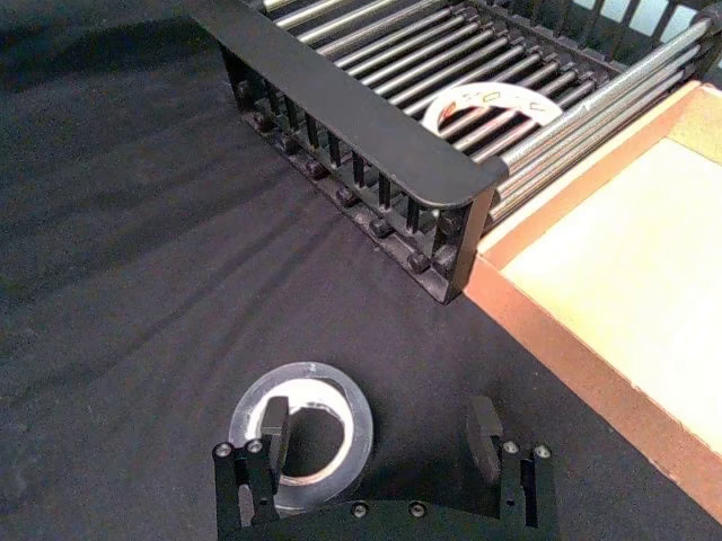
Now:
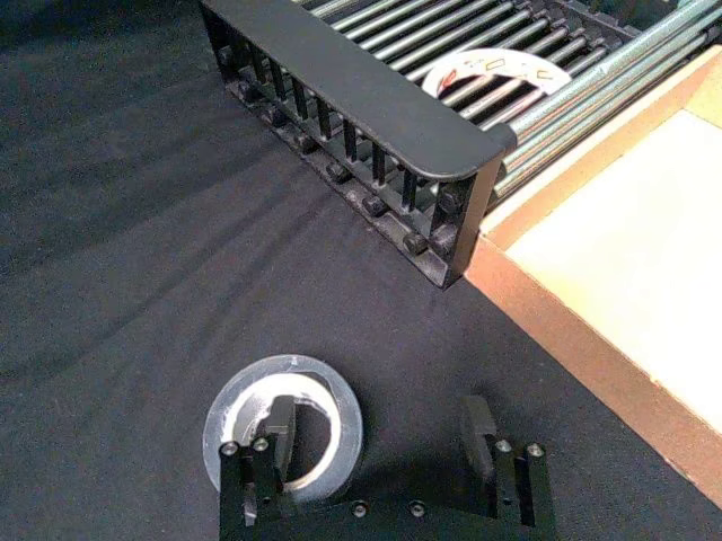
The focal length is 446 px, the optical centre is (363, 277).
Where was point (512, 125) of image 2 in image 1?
[504, 158]
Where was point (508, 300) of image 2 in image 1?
[504, 315]
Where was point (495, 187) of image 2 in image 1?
[491, 212]
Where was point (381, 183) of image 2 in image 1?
[387, 207]
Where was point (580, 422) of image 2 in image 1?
[572, 426]
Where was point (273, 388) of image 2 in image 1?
[292, 392]
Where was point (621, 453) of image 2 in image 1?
[609, 454]
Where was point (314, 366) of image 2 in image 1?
[330, 373]
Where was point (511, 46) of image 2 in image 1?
[506, 80]
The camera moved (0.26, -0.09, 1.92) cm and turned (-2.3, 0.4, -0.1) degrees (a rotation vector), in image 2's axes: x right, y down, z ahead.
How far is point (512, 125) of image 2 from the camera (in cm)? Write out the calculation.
Same point in image 1: (504, 158)
Lens distortion: small
Without the rotation = (504, 158) rotated by (2.3, -0.4, 0.1) degrees = (502, 139)
Shift in y = 139 - 125 = 14 px
Pixels from centre = 139 - 277 = -138 px
Depth = (focal length * move down - pixels from centre * move ahead) / shift = (446 * (-0.09) - (-138) * 1.92) / 14 = (-40.14 - (-264.96)) / 14 = 224.82 / 14 = 16.1 cm
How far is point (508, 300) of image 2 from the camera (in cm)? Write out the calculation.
Same point in image 1: (504, 315)
Lens distortion: small
Without the rotation = (504, 315) rotated by (2.3, -0.4, 0.1) degrees = (500, 297)
Shift in x = 500 - 508 = -8 px, too small to triangulate
Depth ≈ 20.4 cm
